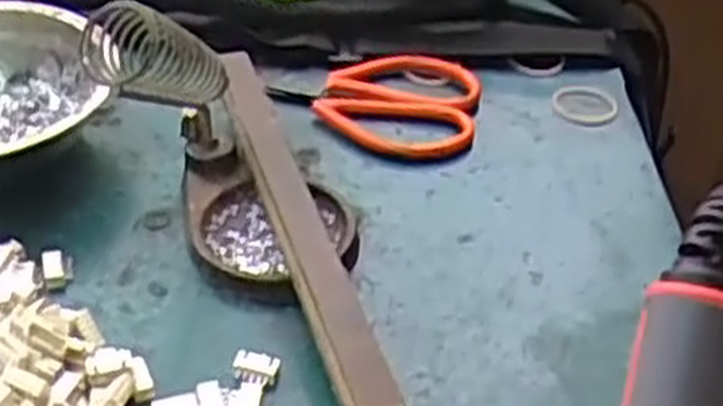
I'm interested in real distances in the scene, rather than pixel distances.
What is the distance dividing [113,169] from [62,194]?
28 millimetres

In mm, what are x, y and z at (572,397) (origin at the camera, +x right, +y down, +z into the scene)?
(73, 68, 370)

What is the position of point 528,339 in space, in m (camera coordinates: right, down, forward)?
(0.062, 0.050, 0.393)

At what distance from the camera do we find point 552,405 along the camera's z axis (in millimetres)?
368

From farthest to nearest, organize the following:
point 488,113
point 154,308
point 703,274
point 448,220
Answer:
point 488,113 → point 448,220 → point 154,308 → point 703,274

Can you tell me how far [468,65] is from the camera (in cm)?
51.3

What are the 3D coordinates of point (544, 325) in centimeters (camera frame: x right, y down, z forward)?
(6.9, 4.6, 39.9)

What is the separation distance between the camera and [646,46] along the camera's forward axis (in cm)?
54.5

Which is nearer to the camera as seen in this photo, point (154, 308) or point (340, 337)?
point (340, 337)

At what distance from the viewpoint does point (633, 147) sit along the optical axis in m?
0.48

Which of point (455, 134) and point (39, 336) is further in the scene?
point (455, 134)

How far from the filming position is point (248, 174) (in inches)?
17.36

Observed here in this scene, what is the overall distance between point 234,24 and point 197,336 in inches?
7.71

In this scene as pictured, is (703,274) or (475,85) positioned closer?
(703,274)

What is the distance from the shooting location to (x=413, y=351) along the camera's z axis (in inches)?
15.21

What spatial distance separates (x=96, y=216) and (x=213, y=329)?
8.3cm

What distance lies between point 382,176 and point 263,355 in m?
0.12

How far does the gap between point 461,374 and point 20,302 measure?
162 mm

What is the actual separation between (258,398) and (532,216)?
0.489ft

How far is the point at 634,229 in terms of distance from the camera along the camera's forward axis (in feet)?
1.44

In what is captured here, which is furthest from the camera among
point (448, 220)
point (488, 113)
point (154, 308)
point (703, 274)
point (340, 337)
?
point (488, 113)

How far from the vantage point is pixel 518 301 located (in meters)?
0.41

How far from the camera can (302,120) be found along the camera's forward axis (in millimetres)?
494
